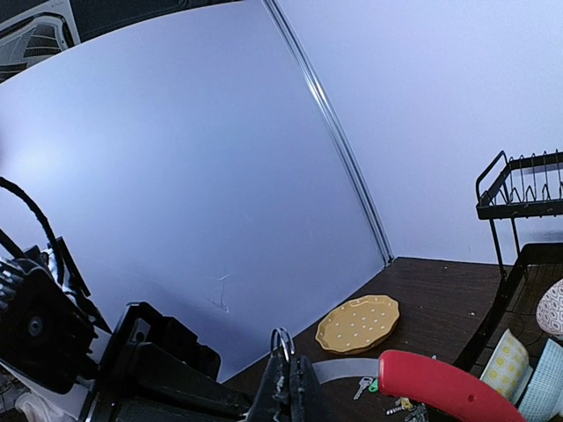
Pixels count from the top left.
1. Estimate how far from the lens pixel (413, 167) is. No need to be exact.
70 centimetres.
2. What distance is pixel (274, 270) from the camera at? No need to be exact.
77 centimetres.
3. When you look at this picture and think about how far things are from the camera, which would you say is nearer, pixel (310, 81) or pixel (452, 208)?
Pixel (452, 208).
4. What distance separates pixel (243, 199) from the camera? No need to be exact.
75 centimetres.
5. Please determine whether pixel (359, 333) is closer to the camera than pixel (454, 43).
No.
6. Estimate the distance that separates pixel (359, 333) and pixel (454, 43). No need to be exact.
63 centimetres.
7. Let me check the distance from pixel (413, 167) to pixel (452, 208). No need to be exact.
14 centimetres.
